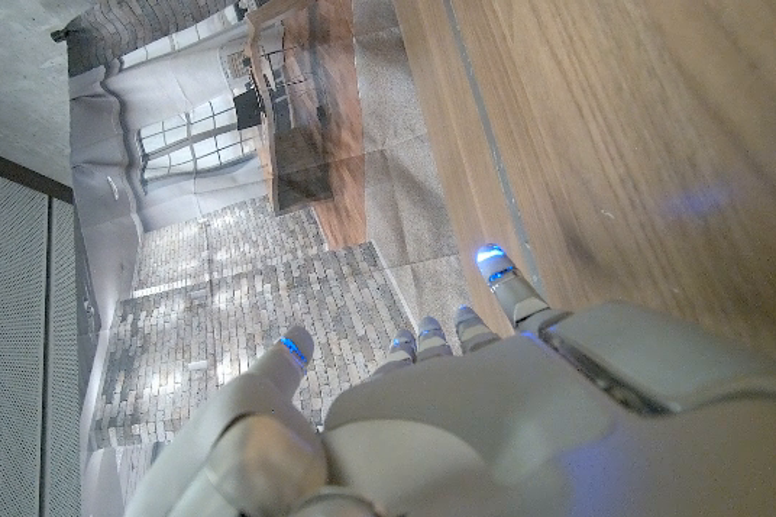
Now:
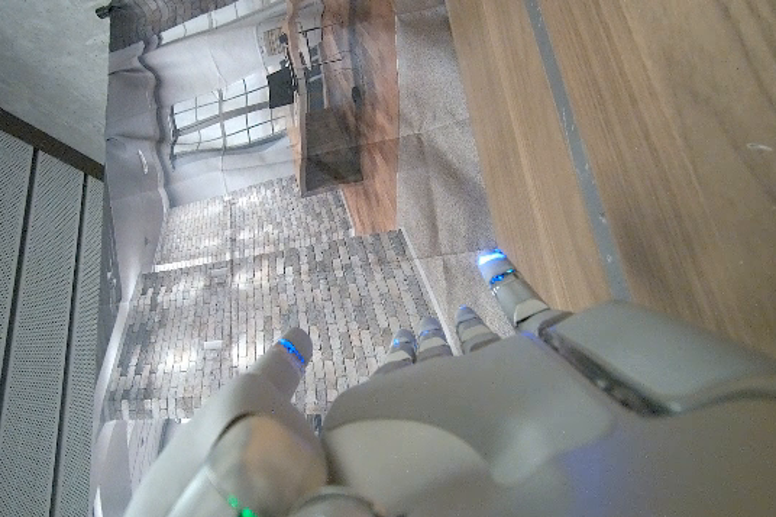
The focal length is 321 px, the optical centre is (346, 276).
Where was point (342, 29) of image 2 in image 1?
[303, 52]
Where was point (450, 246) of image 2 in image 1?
[418, 255]
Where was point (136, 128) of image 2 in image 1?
[104, 154]
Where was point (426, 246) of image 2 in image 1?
[396, 256]
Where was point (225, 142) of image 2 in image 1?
[195, 165]
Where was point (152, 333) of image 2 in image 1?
[135, 359]
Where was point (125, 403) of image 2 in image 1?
[112, 430]
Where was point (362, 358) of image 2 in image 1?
[343, 365]
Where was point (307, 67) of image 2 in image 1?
[272, 88]
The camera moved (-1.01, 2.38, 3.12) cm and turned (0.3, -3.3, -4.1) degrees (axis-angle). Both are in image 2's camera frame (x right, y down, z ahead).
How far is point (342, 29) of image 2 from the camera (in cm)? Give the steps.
In image 1: (303, 52)
Lens distortion: small, but non-square pixels can throw off triangulation
Depth by eye ≈ 62.9 cm
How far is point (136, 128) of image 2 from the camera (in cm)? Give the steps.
In image 1: (104, 154)
Lens distortion: small, but non-square pixels can throw off triangulation
Depth by eye ≈ 77.6 cm
